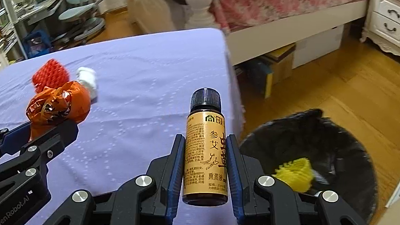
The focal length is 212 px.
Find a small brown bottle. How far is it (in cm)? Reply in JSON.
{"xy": [205, 152], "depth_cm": 10.3}
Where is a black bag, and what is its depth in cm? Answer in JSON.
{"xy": [335, 142], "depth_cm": 35.0}
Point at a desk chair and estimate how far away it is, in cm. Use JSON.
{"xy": [83, 3], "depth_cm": 207.8}
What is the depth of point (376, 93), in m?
1.024
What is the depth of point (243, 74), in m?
1.184
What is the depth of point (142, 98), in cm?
28.3
